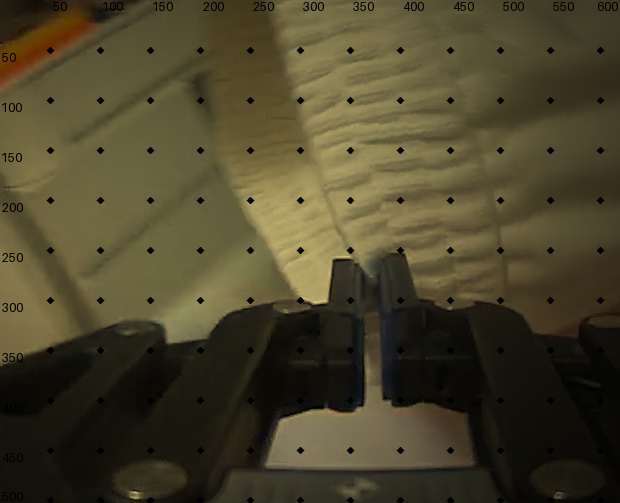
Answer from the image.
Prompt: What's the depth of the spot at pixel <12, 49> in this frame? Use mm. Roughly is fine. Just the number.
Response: 1109

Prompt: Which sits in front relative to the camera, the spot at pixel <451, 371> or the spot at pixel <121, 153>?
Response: spot at pixel <451, 371>

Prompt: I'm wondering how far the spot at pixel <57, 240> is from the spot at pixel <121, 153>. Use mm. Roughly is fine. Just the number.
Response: 192

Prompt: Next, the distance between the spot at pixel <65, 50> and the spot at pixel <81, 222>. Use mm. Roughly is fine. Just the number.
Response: 290

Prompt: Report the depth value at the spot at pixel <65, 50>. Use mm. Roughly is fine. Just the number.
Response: 1117

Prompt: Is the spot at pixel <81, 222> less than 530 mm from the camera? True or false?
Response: false

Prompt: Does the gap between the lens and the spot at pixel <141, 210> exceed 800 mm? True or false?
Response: true

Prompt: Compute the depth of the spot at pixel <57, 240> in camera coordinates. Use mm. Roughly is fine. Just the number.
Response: 1154

